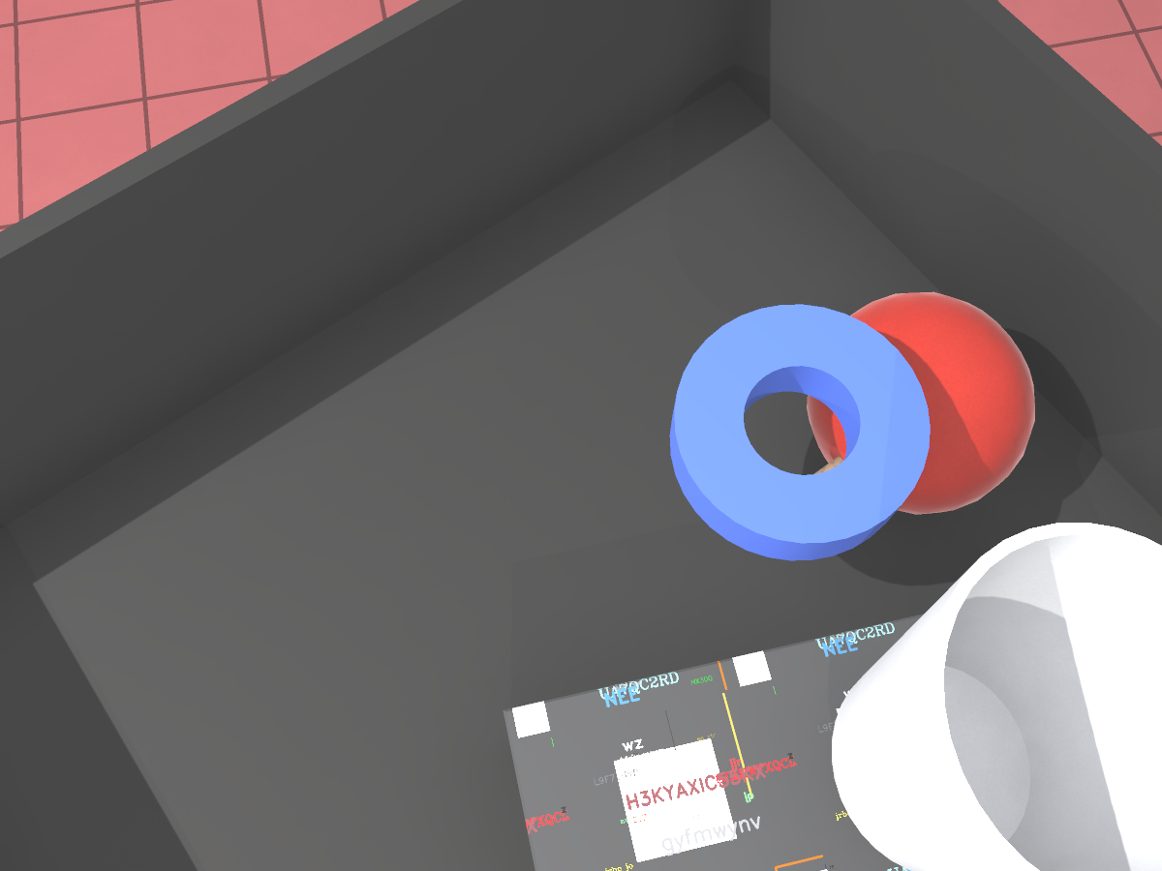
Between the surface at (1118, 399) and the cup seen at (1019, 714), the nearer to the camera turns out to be the cup seen at (1019, 714).
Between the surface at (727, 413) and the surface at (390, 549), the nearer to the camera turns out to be the surface at (727, 413).
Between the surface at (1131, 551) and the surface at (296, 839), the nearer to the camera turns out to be the surface at (1131, 551).
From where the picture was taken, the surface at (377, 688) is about 39.0 cm away.
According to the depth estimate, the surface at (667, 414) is 42.8 cm from the camera.
